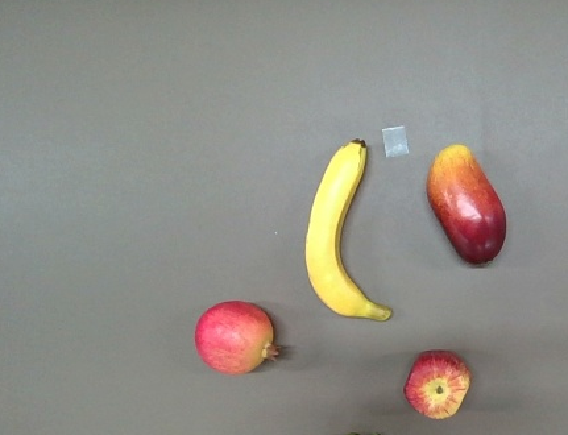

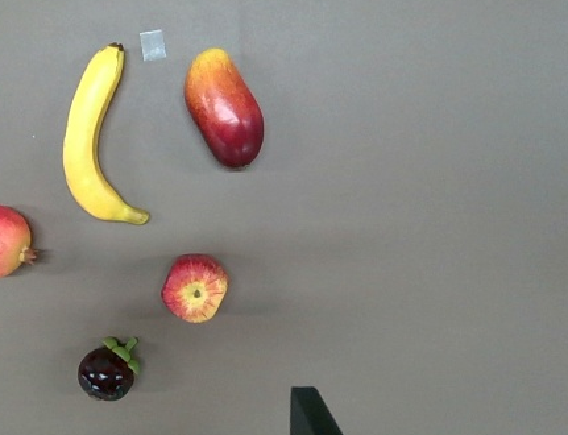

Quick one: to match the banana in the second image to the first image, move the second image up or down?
down
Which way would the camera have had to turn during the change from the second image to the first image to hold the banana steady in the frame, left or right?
right
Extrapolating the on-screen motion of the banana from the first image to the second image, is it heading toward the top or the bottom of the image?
the top
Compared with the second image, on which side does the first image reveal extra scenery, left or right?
left
